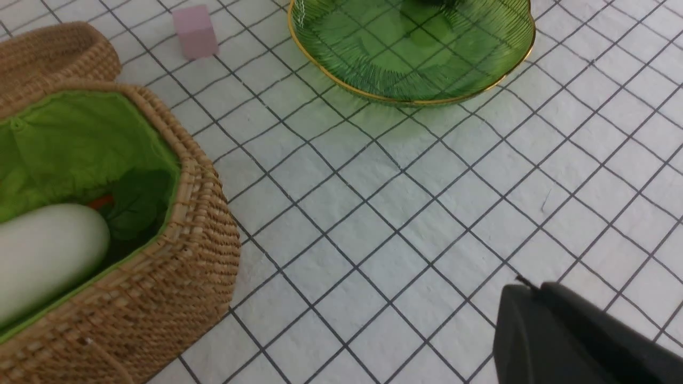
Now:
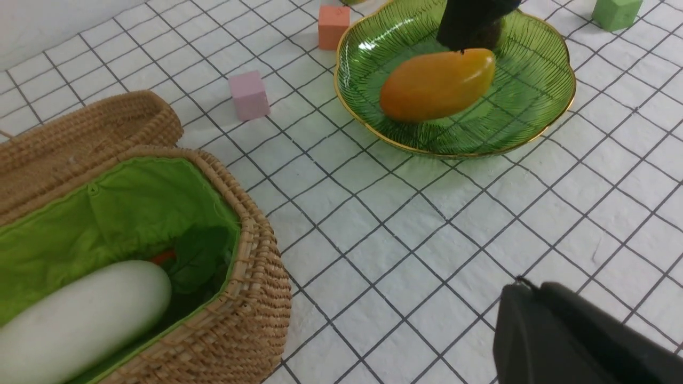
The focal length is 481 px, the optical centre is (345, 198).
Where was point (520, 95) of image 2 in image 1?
[480, 43]
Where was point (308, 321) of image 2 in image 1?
[258, 269]
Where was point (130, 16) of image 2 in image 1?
out of view
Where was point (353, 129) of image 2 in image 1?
[308, 73]
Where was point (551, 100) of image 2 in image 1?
[510, 49]
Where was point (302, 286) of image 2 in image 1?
[251, 234]
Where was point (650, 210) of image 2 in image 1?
[599, 162]
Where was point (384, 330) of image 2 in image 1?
[335, 278]
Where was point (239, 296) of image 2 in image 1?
[179, 240]
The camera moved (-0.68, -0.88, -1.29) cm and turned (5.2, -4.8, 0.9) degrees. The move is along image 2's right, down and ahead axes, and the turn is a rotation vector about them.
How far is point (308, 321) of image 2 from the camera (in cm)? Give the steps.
Match in image 1: (258, 269)
Lens distortion: small
Corrected for the turn = (258, 269) rotated by (-5.2, 4.8, -0.9) degrees = (299, 314)
Shift in x = 299 - 308 = -9 px, too small to triangulate
Depth by eye ≈ 40.9 cm
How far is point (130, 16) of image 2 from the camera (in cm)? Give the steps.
Match in image 1: out of view, so can't triangulate
Depth by eye ≈ 69.9 cm
